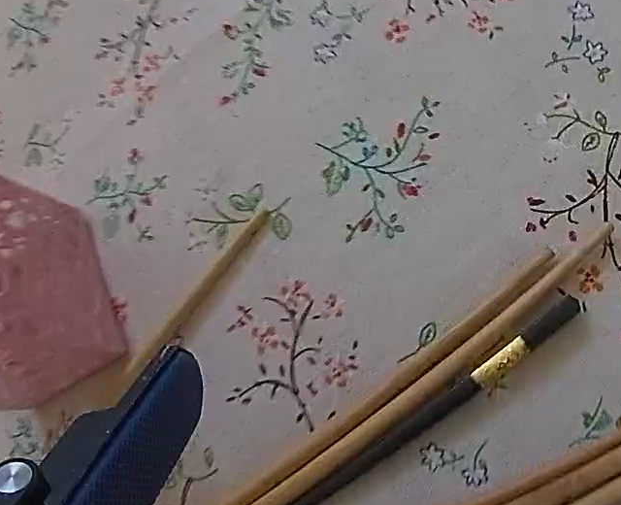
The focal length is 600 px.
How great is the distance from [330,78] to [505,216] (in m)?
0.087

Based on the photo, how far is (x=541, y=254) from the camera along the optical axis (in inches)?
7.31

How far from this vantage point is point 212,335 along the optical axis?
0.225 metres

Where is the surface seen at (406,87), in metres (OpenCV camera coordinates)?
(0.035, -0.061, 0.216)

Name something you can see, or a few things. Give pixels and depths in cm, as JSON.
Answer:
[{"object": "floral tablecloth", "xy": [351, 18], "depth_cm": 22.9}]

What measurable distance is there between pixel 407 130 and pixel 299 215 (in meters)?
0.050

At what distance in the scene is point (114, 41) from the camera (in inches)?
10.74

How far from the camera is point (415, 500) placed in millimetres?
189

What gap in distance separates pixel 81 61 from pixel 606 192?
0.248 m

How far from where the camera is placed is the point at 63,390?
0.245m

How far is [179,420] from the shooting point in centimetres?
11.1

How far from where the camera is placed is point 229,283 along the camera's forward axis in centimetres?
22.6

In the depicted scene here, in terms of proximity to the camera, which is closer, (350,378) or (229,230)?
(350,378)

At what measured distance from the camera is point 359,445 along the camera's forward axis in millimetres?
194

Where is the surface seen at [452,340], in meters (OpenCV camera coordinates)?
(0.046, 0.029, 0.191)

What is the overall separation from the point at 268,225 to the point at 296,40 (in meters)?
0.078

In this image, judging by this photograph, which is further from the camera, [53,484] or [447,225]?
[447,225]

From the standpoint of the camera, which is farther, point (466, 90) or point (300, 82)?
point (300, 82)
